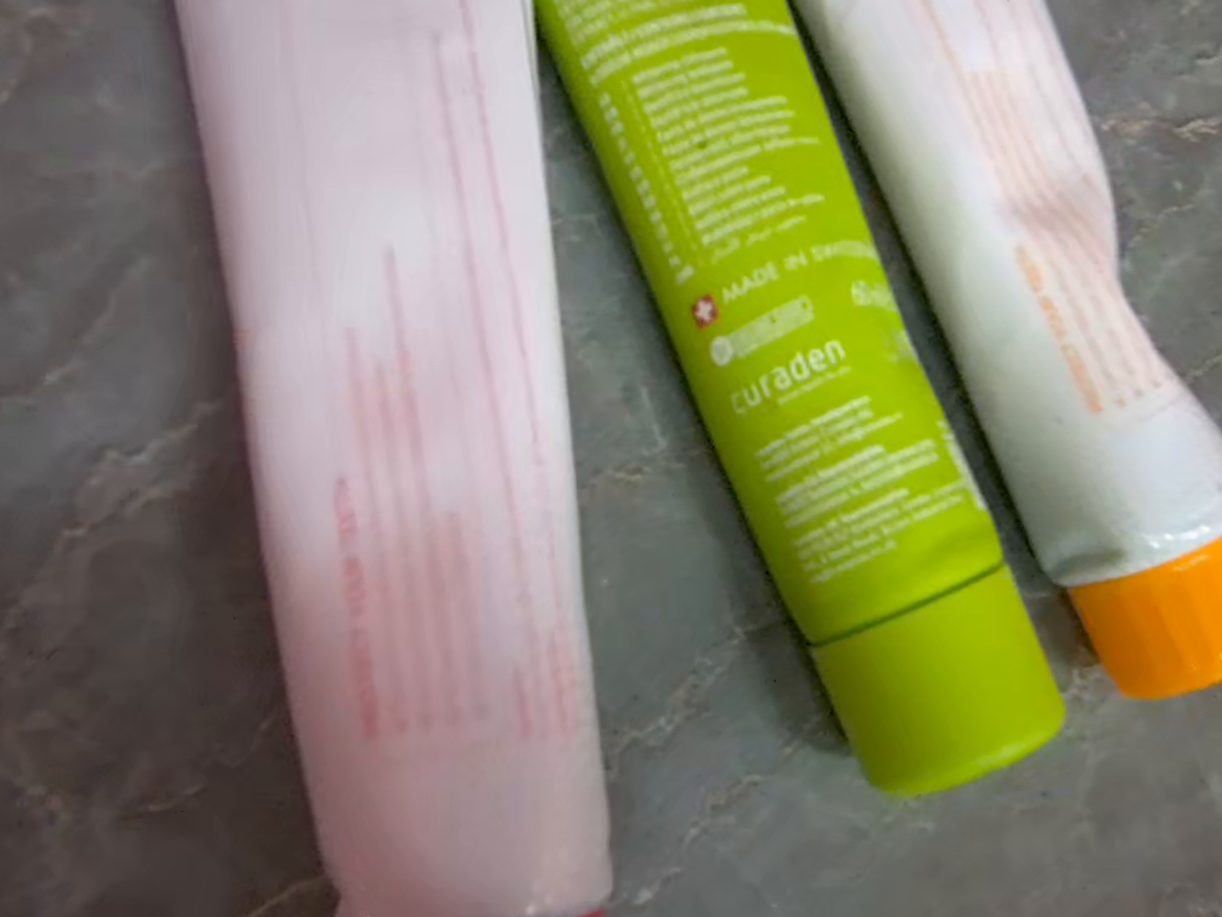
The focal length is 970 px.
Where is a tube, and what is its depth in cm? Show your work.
Position in the image: (661, 2)
Opposite edges: (656, 300), (862, 216)
Span in the image = √((862 − 656)² + (300 − 216)²) = 222 px
True span ≈ 3.1 cm
Depth = focal length × true span ÷ span in the image = 970 × 3.1 ÷ 222 = 13.5 cm
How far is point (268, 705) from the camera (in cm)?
12.0
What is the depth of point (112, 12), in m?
0.124
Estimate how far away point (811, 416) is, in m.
0.128
